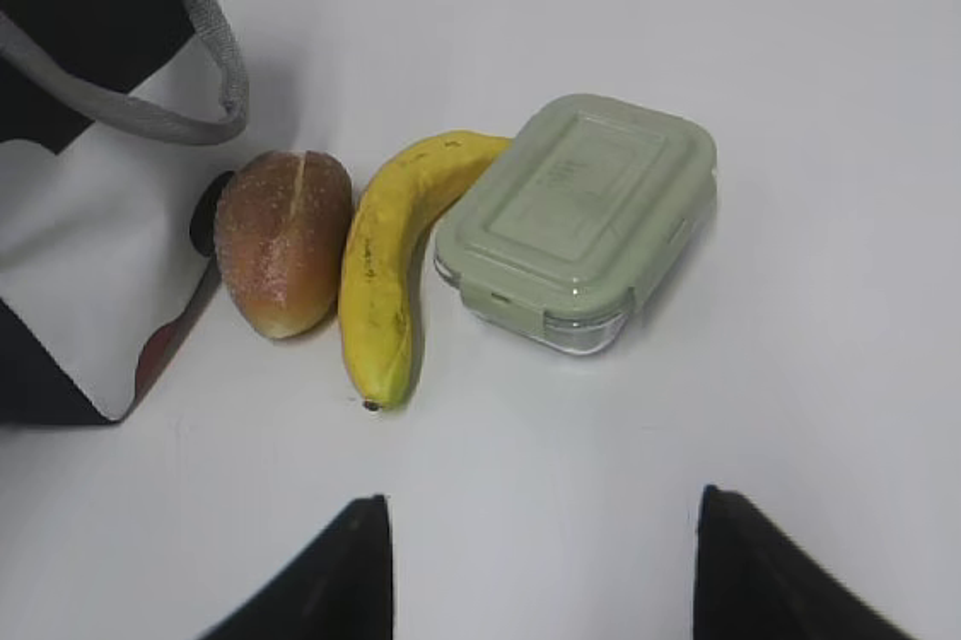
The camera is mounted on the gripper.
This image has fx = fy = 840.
For someone standing in front of the camera and facing it, is the bag at (104, 169) to their right or left?
right
After mirroring the image left-to-right, on which side of the gripper, left or right, would the banana sit?
right
To close the sideways distance to the banana, should the arm shift left or right as seen by the wrist camera?
left
